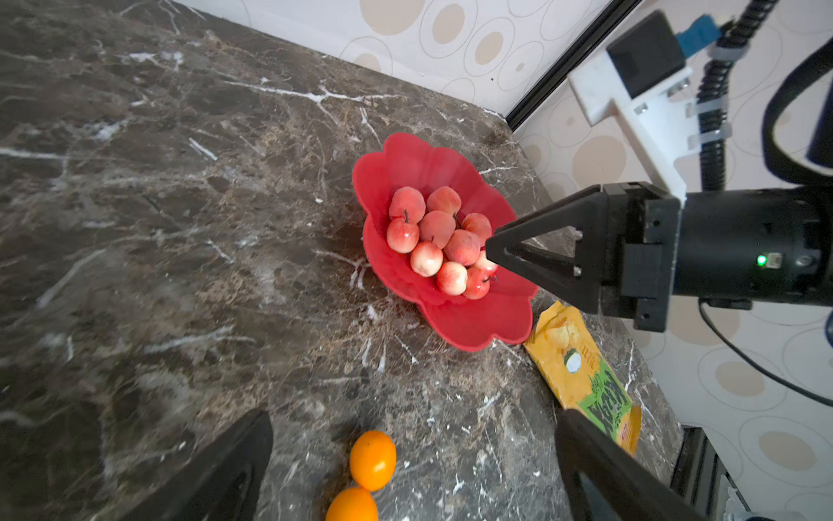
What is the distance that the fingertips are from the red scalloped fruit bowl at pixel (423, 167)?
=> 324 millimeters
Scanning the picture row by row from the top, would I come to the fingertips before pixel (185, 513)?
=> yes
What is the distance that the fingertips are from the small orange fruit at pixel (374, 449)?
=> 131 millimeters
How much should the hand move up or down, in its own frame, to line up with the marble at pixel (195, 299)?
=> 29 millimeters down
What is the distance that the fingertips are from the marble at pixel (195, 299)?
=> 192 millimeters
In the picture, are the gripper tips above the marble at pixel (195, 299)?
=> no
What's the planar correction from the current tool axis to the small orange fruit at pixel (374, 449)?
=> 26 millimeters to the left, then 113 millimeters down
